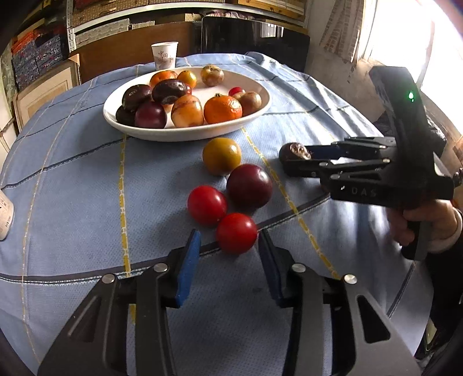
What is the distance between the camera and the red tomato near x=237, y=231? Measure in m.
Roughly 0.117m.
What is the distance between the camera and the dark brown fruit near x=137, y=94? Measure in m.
Roughly 0.173m.
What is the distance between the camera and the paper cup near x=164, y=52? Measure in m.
Roughly 0.331m.
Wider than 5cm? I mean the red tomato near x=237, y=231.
no
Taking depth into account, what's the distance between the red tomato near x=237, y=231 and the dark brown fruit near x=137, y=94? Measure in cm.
Somewhere around 19.4cm.
